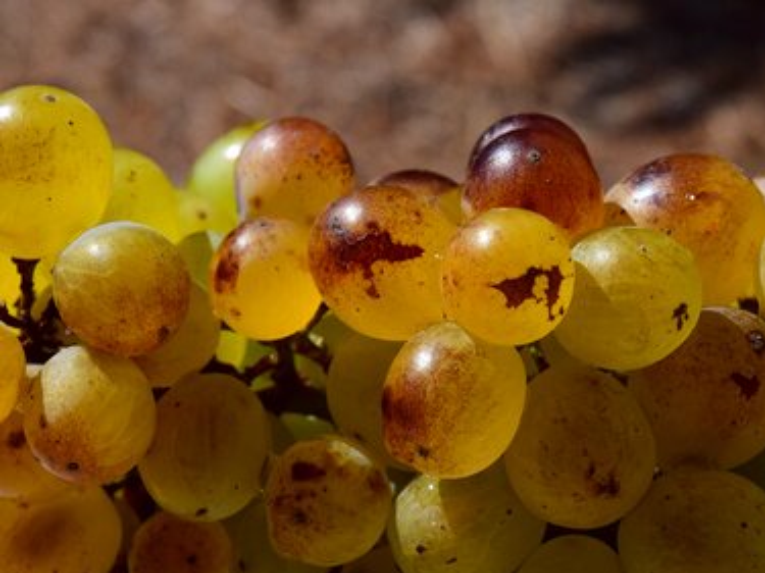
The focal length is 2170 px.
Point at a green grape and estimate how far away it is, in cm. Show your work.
Position in the image: (580, 449)
Edge pixels: (576, 366), (586, 527)
Apparent span = sqrt((586 - 576)**2 + (527 - 366)**2) = 161 px
Actual span ~ 1.6 cm
Depth = focal length * actual span / apparent span = 2170 * 1.6 / 161 = 21.6 cm
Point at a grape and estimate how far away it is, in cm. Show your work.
Position in the image: (702, 217)
Edge pixels: (645, 164), (755, 270)
Apparent span = sqrt((755 - 645)**2 + (270 - 164)**2) = 153 px
Actual span ~ 1.6 cm
Depth = focal length * actual span / apparent span = 2170 * 1.6 / 153 = 22.7 cm
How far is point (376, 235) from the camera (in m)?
0.212
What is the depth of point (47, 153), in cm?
22.1
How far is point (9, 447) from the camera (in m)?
0.220
